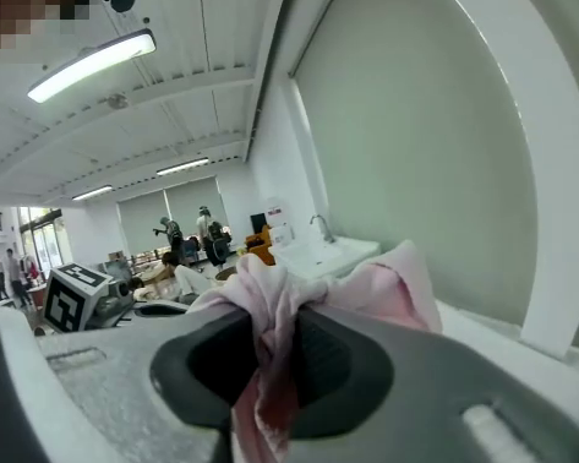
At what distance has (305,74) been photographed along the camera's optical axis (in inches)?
57.95

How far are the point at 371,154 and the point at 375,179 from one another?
0.570ft

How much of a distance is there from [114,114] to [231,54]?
159.8 cm

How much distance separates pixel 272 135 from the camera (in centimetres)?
252.2

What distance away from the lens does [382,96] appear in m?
0.893

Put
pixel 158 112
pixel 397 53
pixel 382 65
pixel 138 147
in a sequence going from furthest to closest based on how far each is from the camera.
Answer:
pixel 138 147
pixel 158 112
pixel 382 65
pixel 397 53

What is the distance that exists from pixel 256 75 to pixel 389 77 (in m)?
1.721

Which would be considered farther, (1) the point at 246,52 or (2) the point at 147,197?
(2) the point at 147,197

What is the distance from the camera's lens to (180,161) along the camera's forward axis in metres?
3.673

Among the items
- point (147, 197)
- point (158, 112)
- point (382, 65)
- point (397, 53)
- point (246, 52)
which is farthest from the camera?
point (147, 197)

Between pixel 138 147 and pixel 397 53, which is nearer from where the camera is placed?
pixel 397 53

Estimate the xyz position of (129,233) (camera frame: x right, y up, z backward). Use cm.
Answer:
(-444.5, -17.8, -410.7)

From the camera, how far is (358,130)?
3.947 ft

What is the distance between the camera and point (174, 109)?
2.111m

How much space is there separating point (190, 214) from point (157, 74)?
12.466ft

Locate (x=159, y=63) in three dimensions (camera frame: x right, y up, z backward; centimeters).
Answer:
(-133.6, 173.7, -117.6)

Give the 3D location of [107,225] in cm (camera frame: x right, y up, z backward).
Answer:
(-514.7, -0.8, -385.4)

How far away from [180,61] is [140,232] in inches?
181.18

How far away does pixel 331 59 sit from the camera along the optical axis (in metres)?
1.095

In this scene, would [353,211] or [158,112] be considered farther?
[158,112]

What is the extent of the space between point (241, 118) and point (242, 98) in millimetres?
716

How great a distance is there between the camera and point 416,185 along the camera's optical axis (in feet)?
3.076

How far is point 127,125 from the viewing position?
1.954 m
